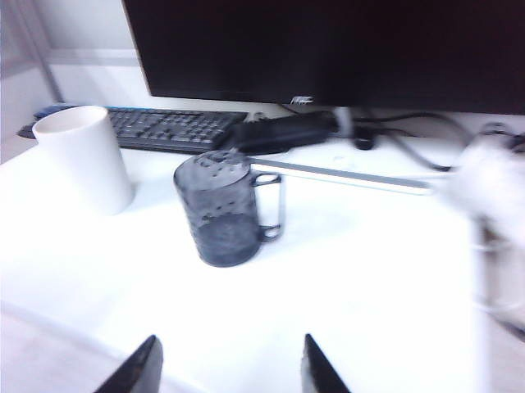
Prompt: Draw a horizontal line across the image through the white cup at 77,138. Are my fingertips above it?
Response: no

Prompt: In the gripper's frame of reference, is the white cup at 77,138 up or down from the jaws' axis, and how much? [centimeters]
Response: down 8.4cm

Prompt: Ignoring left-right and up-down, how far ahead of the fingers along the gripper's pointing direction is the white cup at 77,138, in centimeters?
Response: 32.4cm

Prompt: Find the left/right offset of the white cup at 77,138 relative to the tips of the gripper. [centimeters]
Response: left 21.0cm

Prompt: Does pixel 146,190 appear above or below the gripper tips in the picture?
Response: above

